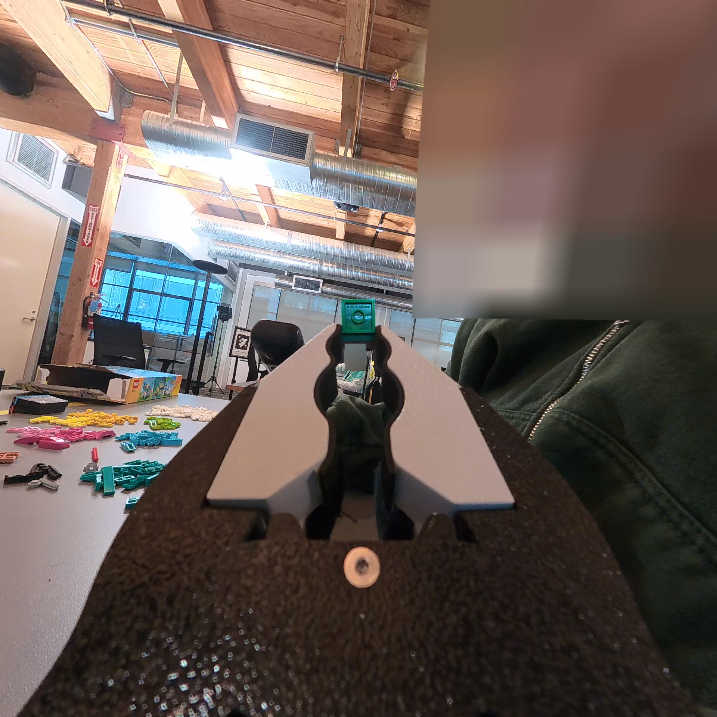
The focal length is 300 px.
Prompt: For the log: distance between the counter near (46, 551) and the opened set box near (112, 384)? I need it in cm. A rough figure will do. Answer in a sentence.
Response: Measured in 3D, the distance from the counter near (46, 551) to the opened set box near (112, 384) is 57cm.

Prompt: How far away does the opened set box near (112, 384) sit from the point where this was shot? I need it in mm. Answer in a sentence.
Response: The opened set box near (112, 384) lies at roughly 654mm from the camera.

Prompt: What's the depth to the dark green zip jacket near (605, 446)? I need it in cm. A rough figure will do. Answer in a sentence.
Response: The dark green zip jacket near (605, 446) lies at roughly 16cm from the camera.

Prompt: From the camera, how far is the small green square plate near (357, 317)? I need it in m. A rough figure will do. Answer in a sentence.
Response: In this image, the depth of the small green square plate near (357, 317) is roughly 0.14m.

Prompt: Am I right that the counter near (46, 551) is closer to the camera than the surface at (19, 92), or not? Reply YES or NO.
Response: YES.

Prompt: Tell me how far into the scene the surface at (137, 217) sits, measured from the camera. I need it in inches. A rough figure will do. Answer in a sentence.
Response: The depth of the surface at (137, 217) is 172in.

